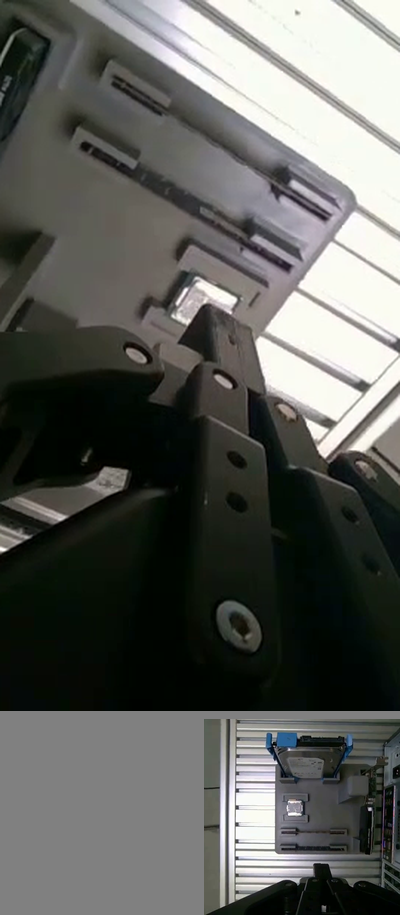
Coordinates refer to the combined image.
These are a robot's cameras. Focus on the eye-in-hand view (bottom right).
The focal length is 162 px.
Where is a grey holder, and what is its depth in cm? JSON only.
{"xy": [322, 815], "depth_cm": 36.4}
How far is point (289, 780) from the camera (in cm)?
33.8
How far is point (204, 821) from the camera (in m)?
1.151
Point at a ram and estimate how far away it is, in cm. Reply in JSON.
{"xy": [314, 848], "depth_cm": 36.3}
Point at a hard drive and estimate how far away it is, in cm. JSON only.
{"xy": [309, 760], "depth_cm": 25.3}
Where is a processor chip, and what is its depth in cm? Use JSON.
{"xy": [294, 808], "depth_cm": 35.2}
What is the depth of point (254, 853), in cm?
37.4
